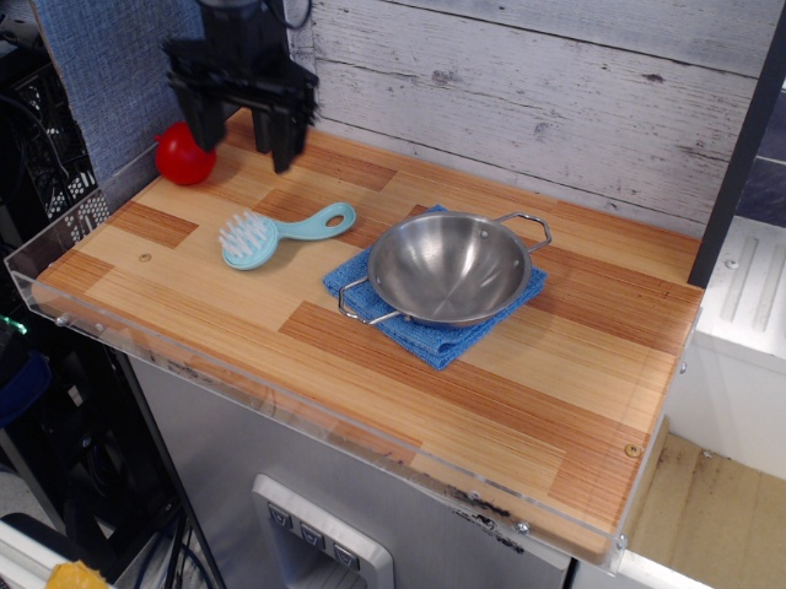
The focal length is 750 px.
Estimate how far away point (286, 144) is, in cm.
45.7
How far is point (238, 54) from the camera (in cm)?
42.7
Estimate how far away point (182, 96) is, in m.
0.462
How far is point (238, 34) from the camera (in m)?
0.417
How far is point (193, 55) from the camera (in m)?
0.448
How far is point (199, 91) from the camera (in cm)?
46.0
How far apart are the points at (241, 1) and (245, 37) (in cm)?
2.1
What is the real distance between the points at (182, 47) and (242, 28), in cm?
6.0
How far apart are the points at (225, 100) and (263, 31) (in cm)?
5.3
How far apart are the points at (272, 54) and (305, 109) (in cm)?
4.1
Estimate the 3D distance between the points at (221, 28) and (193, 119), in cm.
7.3
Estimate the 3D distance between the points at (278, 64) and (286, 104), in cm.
2.6
